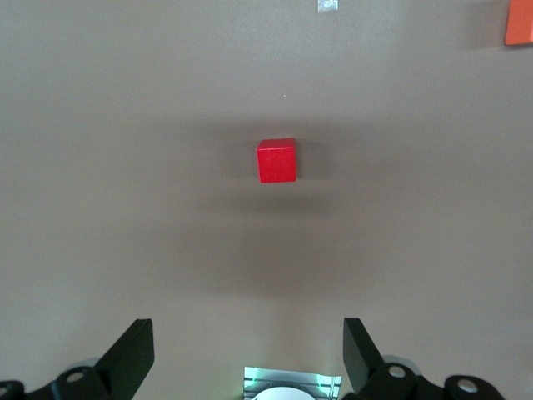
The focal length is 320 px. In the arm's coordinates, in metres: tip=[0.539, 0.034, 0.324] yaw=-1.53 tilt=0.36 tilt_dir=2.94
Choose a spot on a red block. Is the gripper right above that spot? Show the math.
Red block: pixel (276, 161)
Spot straight below the gripper: (278, 159)
Offset right in the image ≈ -0.004 m
Offset up in the image ≈ -0.002 m
Image right, in the arm's axes = (cos(yaw), sin(yaw)) = (cos(-1.53), sin(-1.53)) = (0.041, -0.999)
Image up, in the arm's axes = (-sin(yaw), cos(yaw)) = (0.999, 0.041)
Move = offset right × image right + offset up × image up = -0.004 × (0.041, -0.999) + (-0.002) × (0.999, 0.041) = (-0.002, 0.004) m
Target = tip + move = (0.539, 0.034) + (-0.002, 0.004) = (0.537, 0.038) m
Distance to move = √((-0.002)² + 0.004²) = 0.004 m
Lined up (within 0.02 m)? 0.004 < 0.02, so yes
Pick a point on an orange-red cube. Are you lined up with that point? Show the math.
Orange-red cube: pixel (520, 22)
Spot straight below the gripper: (278, 159)
Offset right in the image ≈ 0.274 m
Offset up in the image ≈ 0.153 m
Image right, in the arm's axes = (cos(yaw), sin(yaw)) = (cos(-1.53), sin(-1.53)) = (0.041, -0.999)
Image up, in the arm's axes = (-sin(yaw), cos(yaw)) = (0.999, 0.041)
Move = offset right × image right + offset up × image up = 0.274 × (0.041, -0.999) + 0.153 × (0.999, 0.041) = (0.164, -0.267) m
Target = tip + move = (0.539, 0.034) + (0.164, -0.267) = (0.703, -0.233) m
Distance to move = √(0.164² + (-0.267)²) = 0.313 m
Lined up (within 0.02 m)? 0.313 ≥ 0.02, so no
